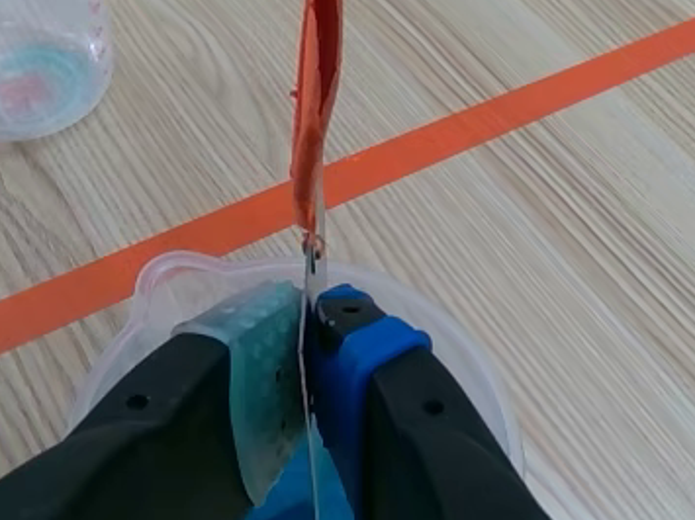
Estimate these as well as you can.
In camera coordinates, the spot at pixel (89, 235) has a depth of 29 cm.
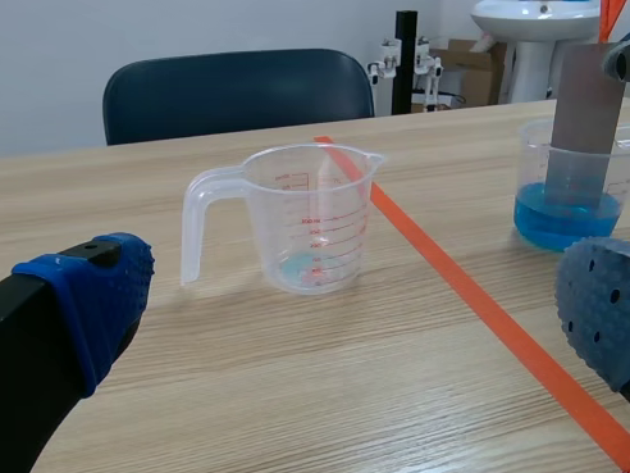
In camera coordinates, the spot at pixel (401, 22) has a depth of 131 cm.
